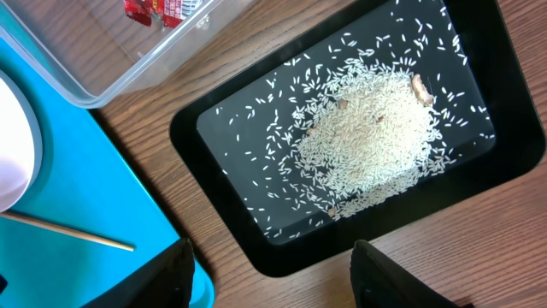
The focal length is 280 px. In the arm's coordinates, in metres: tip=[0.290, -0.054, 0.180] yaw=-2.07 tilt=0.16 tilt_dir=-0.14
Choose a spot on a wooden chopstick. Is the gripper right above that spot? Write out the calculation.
Wooden chopstick: at (37, 222)
Going straight down, the gripper lands at: (283, 136)
Gap right in the picture ≈ -0.289 m
Gap up in the picture ≈ -0.111 m
Picture right, in the arm's axes = (cos(yaw), sin(yaw)) = (cos(-2.07), sin(-2.07)) = (-0.479, -0.878)
Picture up, in the arm's axes = (-sin(yaw), cos(yaw)) = (0.878, -0.479)
Move = gap right × picture right + gap up × picture up = -0.289 × (-0.479, -0.878) + (-0.111) × (0.878, -0.479) = (0.041, 0.307) m
Goal = tip + move = (0.290, -0.054) + (0.041, 0.307) = (0.331, 0.253) m
Length of the move = √(0.041² + 0.307²) = 0.310 m
Lined up (within 0.02 m)? 0.310 ≥ 0.02, so no
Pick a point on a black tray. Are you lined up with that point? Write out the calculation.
Black tray: at (506, 157)
Going straight down, the gripper lands at: (283, 136)
Gap right in the picture ≈ 0.207 m
Gap up in the picture ≈ -0.012 m
Picture right, in the arm's axes = (cos(yaw), sin(yaw)) = (cos(-2.07), sin(-2.07)) = (-0.479, -0.878)
Picture up, in the arm's axes = (-sin(yaw), cos(yaw)) = (0.878, -0.479)
Move = gap right × picture right + gap up × picture up = 0.207 × (-0.479, -0.878) + (-0.012) × (0.878, -0.479) = (-0.110, -0.176) m
Goal = tip + move = (0.290, -0.054) + (-0.110, -0.176) = (0.180, -0.230) m
Length of the move = √((-0.110)² + (-0.176)²) = 0.208 m
Lined up (within 0.02 m)? 0.208 ≥ 0.02, so no
